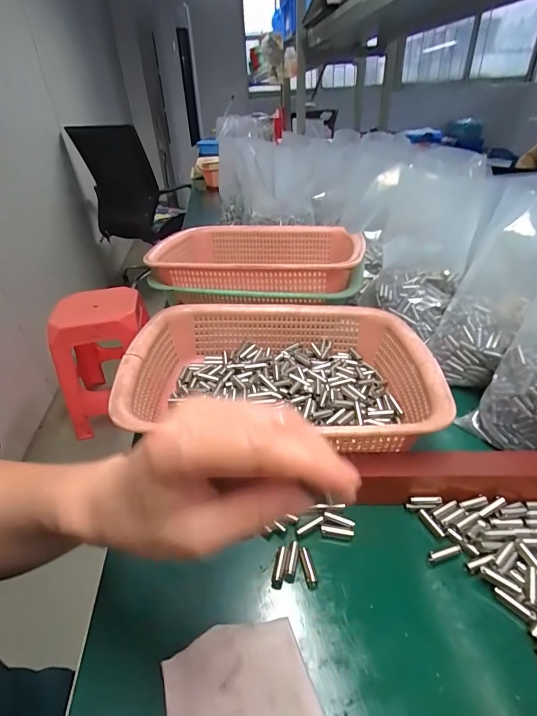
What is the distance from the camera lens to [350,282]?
19.38 inches

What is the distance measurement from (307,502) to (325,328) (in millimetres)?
336

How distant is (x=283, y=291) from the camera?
485 millimetres

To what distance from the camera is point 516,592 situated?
0.252 m

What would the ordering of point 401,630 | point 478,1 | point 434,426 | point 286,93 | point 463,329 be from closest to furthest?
point 401,630
point 434,426
point 463,329
point 478,1
point 286,93

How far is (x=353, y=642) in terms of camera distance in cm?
23.9

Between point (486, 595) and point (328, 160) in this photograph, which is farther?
point (328, 160)

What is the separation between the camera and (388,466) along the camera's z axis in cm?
31.0

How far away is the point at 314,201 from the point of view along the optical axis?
2.402 feet

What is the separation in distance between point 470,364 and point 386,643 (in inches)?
11.56

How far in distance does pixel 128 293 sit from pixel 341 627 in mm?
1401

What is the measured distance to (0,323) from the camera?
1.345 meters

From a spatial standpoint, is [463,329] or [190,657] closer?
[190,657]

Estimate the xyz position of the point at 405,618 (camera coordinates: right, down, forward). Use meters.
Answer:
(0.091, 0.173, 0.251)

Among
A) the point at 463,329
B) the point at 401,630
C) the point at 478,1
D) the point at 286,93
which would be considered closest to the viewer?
the point at 401,630

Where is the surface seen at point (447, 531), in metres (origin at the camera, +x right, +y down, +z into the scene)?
(0.139, 0.135, 0.292)

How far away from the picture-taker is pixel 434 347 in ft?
1.479

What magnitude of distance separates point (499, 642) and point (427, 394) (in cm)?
18.1

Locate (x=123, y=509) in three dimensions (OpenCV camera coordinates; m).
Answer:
(-0.061, 0.064, 0.159)

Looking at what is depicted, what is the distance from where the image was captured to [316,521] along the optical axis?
303 mm

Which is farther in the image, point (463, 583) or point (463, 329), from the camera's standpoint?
point (463, 329)

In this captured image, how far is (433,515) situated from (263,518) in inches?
7.89

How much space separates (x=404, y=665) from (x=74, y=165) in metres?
2.287
